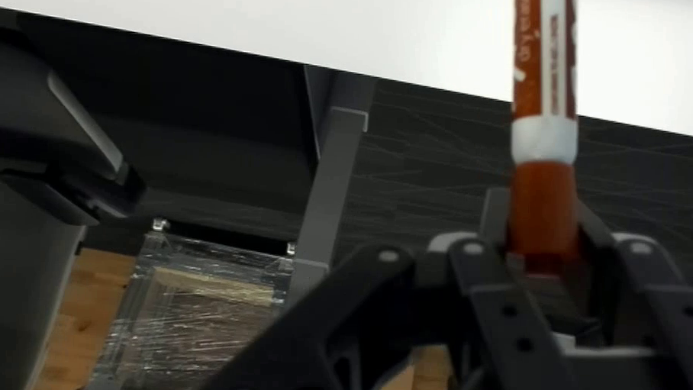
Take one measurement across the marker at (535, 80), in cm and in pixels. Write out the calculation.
True size ≈ 1.7 cm
Edge pixels: (513, 80), (575, 81)
Size in the image = √((575 − 513)² + (81 − 80)²) = 62 px
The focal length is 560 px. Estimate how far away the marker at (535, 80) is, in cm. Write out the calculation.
Distance = focal length × true size / size in the image = 560 × 1.7 / 62 = 15.4 cm
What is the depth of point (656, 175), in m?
1.963
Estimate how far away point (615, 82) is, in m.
0.449
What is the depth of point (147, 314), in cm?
311.0
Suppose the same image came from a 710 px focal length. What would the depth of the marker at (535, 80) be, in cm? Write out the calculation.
Distance = focal length × true size / size in the image = 710 × 1.7 / 62 = 19.5 cm
